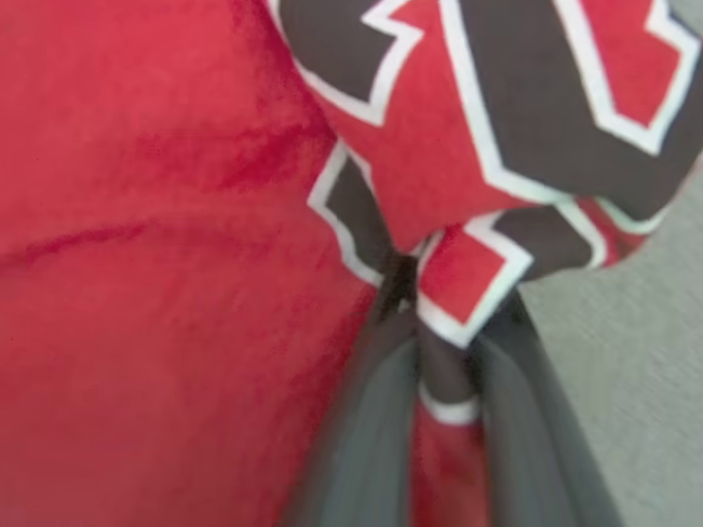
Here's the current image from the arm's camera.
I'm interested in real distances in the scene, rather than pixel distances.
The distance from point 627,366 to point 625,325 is 1.5 cm.
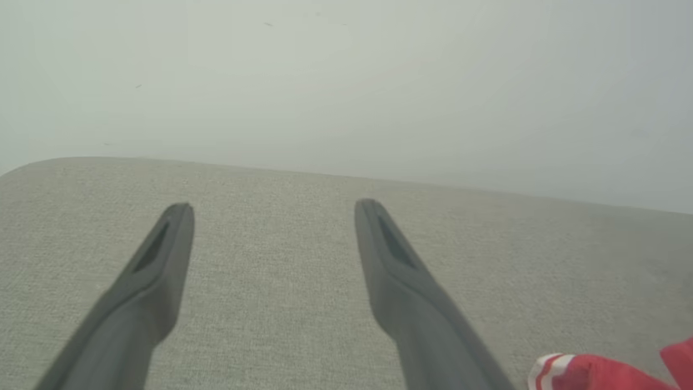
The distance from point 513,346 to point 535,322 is 3.9 cm.
